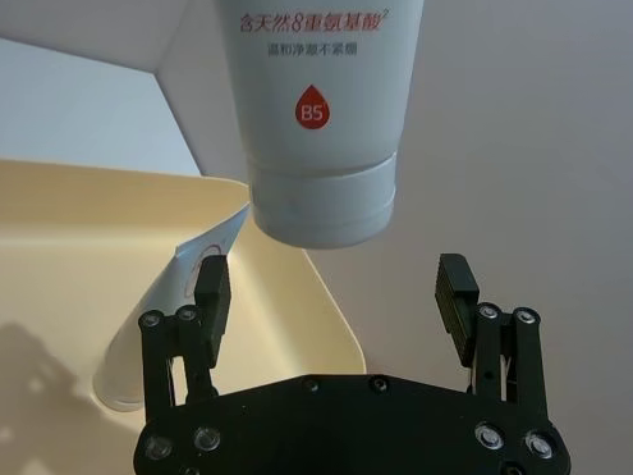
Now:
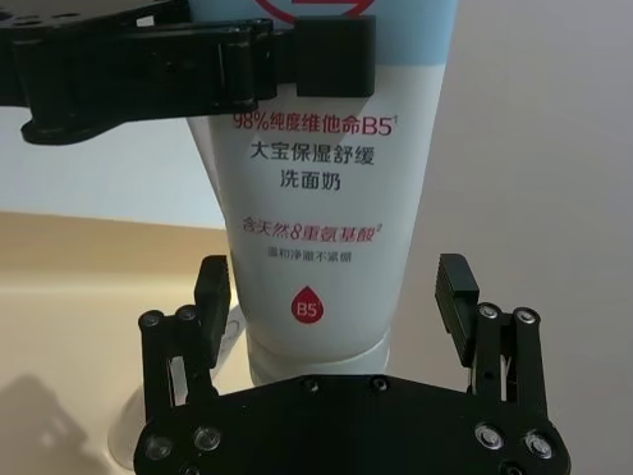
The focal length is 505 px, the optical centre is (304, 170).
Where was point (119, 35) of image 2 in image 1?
moved
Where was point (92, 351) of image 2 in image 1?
[78, 300]
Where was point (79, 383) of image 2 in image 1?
[66, 330]
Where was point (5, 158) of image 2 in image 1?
out of view
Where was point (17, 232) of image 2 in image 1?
out of view
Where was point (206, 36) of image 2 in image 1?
moved
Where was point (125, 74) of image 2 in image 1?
out of view
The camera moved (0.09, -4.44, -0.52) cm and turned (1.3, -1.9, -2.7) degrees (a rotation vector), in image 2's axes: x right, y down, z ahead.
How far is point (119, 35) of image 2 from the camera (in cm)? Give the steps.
In image 1: it moved, so can't triangulate
Depth ~ 10.3 cm
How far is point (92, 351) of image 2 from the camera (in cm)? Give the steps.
In image 1: (78, 300)
Lens distortion: small
With the camera's turn undone = (78, 300) rotated by (-1.3, 1.9, 2.7) degrees = (91, 300)
Disparity in y = 300 - 351 = -51 px
Pixels from centre = 300 - 170 = 130 px
Depth = (focal length * move down - pixels from centre * move ahead) / disparity = (505 * (-4.44) - 130 * (-0.52)) / (-51) = (-2242.2 - (-67.6)) / (-51) = -2174.6 / (-51) = 42.6 cm
